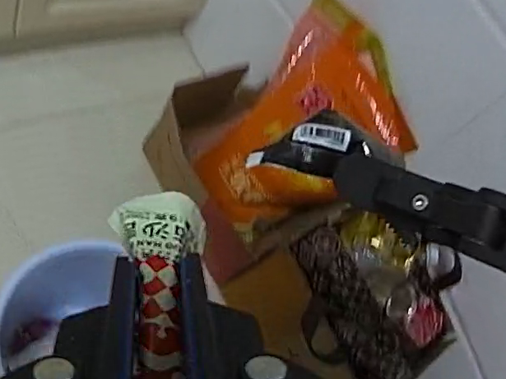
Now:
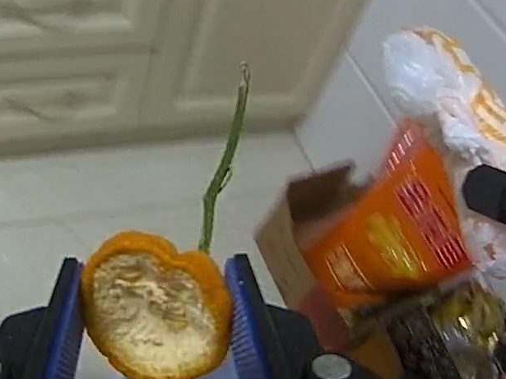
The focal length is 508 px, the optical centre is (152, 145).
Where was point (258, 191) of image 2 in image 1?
[145, 99]
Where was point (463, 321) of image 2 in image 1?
[375, 241]
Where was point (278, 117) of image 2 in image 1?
[165, 19]
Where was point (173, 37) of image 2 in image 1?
out of view
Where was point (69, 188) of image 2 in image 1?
out of view
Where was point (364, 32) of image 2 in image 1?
out of view
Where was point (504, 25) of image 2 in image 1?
out of view
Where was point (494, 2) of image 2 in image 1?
out of view
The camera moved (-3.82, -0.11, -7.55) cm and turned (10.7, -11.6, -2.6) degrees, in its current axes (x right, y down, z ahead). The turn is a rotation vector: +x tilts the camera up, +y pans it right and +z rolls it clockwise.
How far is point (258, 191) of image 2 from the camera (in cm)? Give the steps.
Match in image 1: (145, 99)
Lens distortion: small
Corrected for the turn = (145, 99) rotated by (-10.7, 11.6, 2.6) degrees = (249, 197)
Shift in x = 249 - 258 = -9 px, too small to triangulate
Estimated depth: about 112.3 cm
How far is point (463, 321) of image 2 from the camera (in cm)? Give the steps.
Match in image 1: (375, 241)
Lens distortion: too large to triangulate
Estimated depth: about 59.9 cm
